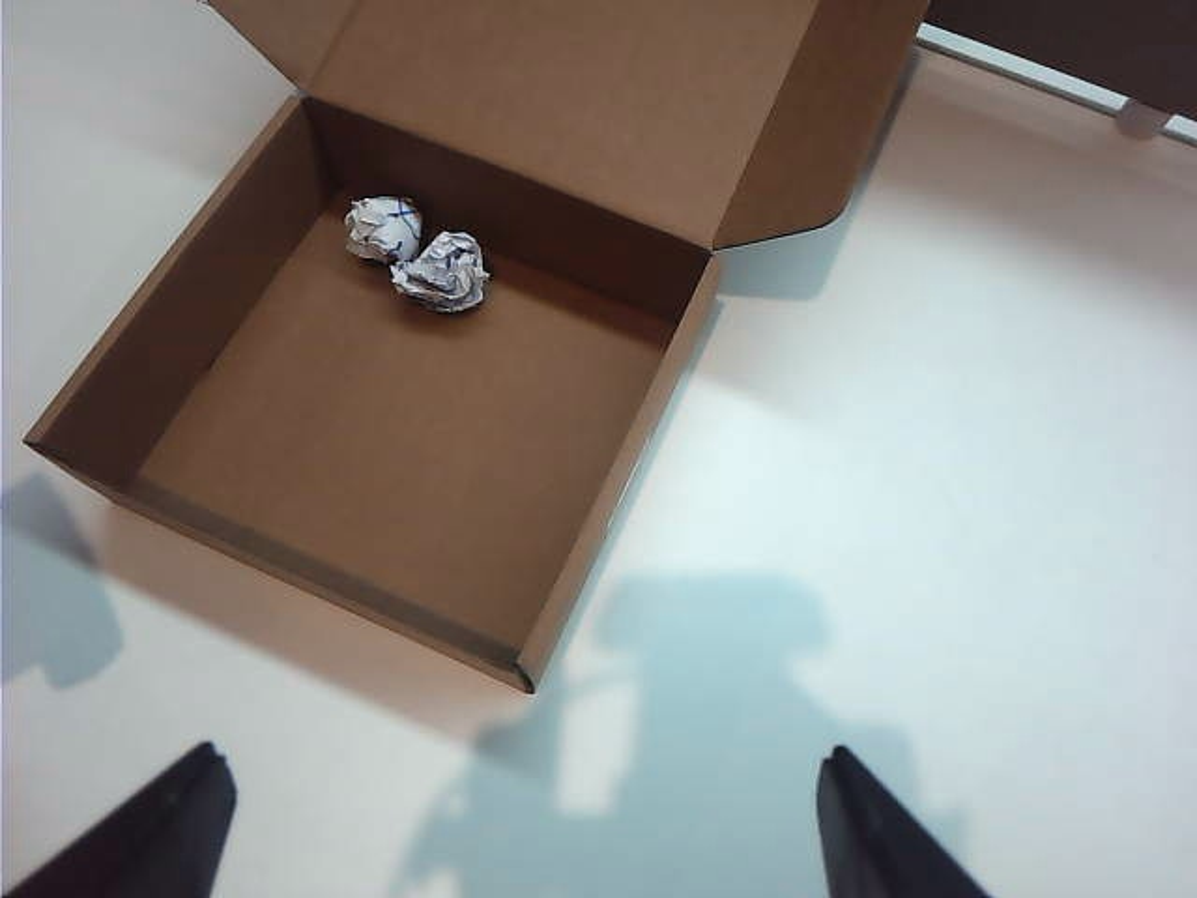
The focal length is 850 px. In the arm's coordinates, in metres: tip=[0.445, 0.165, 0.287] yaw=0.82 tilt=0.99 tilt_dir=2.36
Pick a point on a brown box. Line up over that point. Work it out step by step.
Brown box: pixel (421, 466)
Going straight down, the gripper lands at: (555, 827)
Error right in the image ≈ -0.066 m
Error up in the image ≈ 0.144 m
Image right, in the arm's axes = (cos(yaw), sin(yaw)) = (cos(0.82), sin(0.82)) = (0.682, 0.731)
Image up, in the arm's axes = (-sin(yaw), cos(yaw)) = (-0.731, 0.682)
Move = error right × image right + error up × image up = -0.066 × (0.682, 0.731) + 0.144 × (-0.731, 0.682) = (-0.150, 0.050) m
Goal = tip + move = (0.445, 0.165) + (-0.150, 0.050) = (0.295, 0.215) m
Distance to move = √((-0.150)² + 0.050²) = 0.158 m
Lined up already (within 0.02 m)? 0.158 ≥ 0.02, so no
